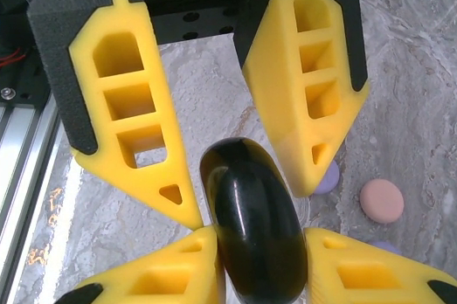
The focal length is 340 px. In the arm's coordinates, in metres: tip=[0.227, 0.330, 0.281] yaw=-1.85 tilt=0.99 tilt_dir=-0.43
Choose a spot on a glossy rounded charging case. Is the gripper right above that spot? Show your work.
Glossy rounded charging case: pixel (252, 208)
Where the gripper would land: (264, 245)
Gap right in the image: about -0.007 m
Gap up in the image: about 0.005 m
Image right, in the arm's axes = (cos(yaw), sin(yaw)) = (cos(-1.85), sin(-1.85)) = (-0.276, -0.961)
Image up, in the arm's axes = (-sin(yaw), cos(yaw)) = (0.961, -0.276)
Move = gap right * image right + gap up * image up = -0.007 * (-0.276, -0.961) + 0.005 * (0.961, -0.276) = (0.007, 0.005) m
Goal = tip + move = (0.227, 0.330) + (0.007, 0.005) = (0.234, 0.335) m
Distance to move = sqrt(0.007^2 + 0.005^2) = 0.009 m
Lined up (within 0.02 m)? 0.009 < 0.02, so yes
